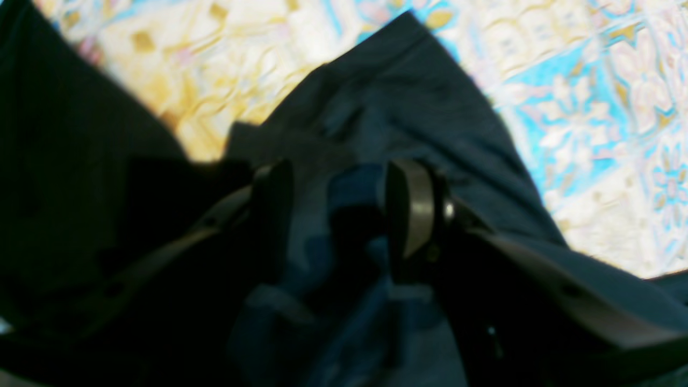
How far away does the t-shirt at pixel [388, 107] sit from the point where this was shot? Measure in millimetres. 137 mm.
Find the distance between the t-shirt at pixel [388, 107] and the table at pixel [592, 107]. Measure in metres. 0.152 m.
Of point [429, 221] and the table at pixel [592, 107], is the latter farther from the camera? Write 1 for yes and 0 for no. 1
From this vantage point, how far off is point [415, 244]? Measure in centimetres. 8.8 cm.
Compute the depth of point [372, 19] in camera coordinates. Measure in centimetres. 14.7 cm.
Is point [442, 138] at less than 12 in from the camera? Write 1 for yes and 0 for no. 1
